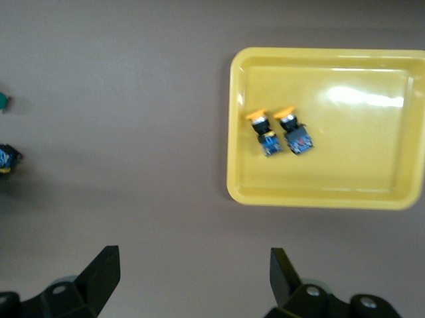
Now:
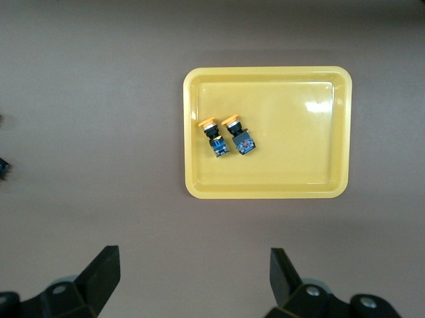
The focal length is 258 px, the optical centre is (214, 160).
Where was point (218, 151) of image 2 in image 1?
[269, 150]
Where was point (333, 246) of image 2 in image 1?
[391, 264]
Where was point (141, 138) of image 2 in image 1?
[175, 130]
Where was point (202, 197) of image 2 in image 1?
[245, 202]
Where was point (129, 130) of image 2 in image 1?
[161, 120]
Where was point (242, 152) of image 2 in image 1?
[296, 152]
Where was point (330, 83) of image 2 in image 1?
[407, 72]
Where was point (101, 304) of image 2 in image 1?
on the gripper
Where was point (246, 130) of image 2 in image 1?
[302, 125]
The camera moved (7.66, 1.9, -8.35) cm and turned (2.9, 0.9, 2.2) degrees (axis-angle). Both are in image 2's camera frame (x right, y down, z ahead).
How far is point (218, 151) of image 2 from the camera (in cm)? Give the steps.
Match in image 1: (269, 150)
Lens distortion: small
With the camera's turn undone = (269, 150) rotated by (-2.9, -0.9, -2.2) degrees = (265, 161)
Shift in x = 265 - 218 = 47 px
Pixels from centre = 265 - 214 = 51 px
Depth = (focal length * move right - pixels from centre * move ahead) / shift = (258 * 7.66 - 51 * (-8.35)) / 47 = (1976.28 - (-425.85)) / 47 = 2402.13 / 47 = 51.1 cm
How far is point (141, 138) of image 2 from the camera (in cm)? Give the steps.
Match in image 1: (175, 130)
Lens distortion: small
With the camera's turn undone = (175, 130) rotated by (-2.9, -0.9, -2.2) degrees = (170, 145)
Shift in x = 170 - 141 = 29 px
Pixels from centre = 170 - 214 = -44 px
Depth = (focal length * move right - pixels from centre * move ahead) / shift = (258 * 7.66 - (-44) * (-8.35)) / 29 = (1976.28 - 367.4) / 29 = 1608.88 / 29 = 55.5 cm
